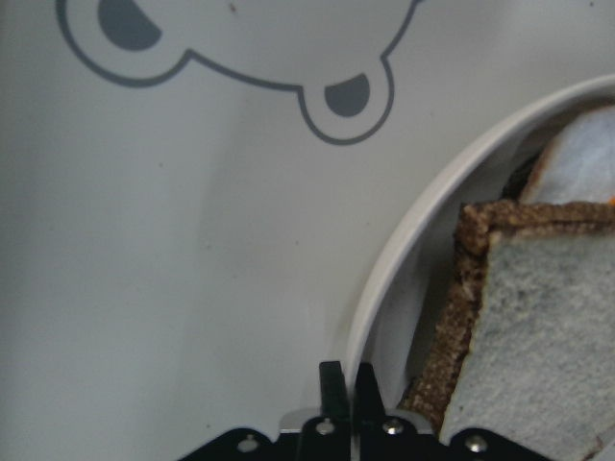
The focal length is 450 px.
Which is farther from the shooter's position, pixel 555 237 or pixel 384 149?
pixel 384 149

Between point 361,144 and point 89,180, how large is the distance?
0.09 meters

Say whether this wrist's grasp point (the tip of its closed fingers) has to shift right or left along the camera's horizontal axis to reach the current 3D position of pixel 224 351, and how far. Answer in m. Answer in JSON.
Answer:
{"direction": "left", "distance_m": 0.044}

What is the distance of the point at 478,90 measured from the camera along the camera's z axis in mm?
174

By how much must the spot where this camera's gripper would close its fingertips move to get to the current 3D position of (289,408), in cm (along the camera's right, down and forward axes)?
(-2.1, 1.5, 2.2)

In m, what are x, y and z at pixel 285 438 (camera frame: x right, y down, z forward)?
(-0.006, 0.054, 0.116)

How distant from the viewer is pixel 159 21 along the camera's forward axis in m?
0.13

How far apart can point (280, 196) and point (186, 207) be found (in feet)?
0.10

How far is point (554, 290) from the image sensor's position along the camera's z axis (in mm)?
140

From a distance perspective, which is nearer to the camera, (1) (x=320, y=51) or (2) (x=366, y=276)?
(1) (x=320, y=51)

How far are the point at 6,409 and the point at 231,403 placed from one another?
0.241ft

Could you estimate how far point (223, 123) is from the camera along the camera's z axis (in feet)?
0.47

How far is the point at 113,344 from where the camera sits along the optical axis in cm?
14.9

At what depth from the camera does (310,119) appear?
152 millimetres

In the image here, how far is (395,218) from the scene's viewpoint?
175 mm

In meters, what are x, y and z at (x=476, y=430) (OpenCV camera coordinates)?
(0.040, 0.048, 0.108)

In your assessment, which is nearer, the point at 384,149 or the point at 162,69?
the point at 162,69

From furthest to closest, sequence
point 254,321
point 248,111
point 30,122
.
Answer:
point 254,321
point 248,111
point 30,122

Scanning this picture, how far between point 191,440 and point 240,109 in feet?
0.41

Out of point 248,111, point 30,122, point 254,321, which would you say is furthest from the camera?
point 254,321

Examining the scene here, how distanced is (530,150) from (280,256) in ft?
0.32

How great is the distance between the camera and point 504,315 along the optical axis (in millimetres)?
139

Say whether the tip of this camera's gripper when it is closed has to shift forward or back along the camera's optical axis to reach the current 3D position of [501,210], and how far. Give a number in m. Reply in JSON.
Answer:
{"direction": "back", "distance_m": 0.031}

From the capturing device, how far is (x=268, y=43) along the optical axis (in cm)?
14.1

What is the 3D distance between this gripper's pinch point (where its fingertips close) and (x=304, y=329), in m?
0.03

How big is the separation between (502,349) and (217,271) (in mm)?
99

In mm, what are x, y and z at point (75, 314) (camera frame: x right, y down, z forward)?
(-75, 26, 142)
